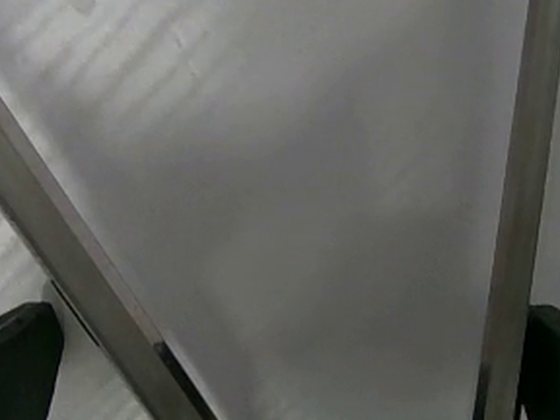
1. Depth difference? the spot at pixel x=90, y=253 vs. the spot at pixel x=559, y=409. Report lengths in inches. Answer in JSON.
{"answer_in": 0.9}
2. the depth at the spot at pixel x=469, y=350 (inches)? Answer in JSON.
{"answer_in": 6.1}
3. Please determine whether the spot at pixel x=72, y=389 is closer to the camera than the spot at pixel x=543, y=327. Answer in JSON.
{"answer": false}
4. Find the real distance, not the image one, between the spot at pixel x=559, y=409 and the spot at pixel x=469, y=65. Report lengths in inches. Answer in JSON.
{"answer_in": 2.5}
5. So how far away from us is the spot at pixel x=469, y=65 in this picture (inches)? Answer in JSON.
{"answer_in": 5.6}
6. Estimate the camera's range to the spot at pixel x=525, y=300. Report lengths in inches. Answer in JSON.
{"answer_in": 6.0}
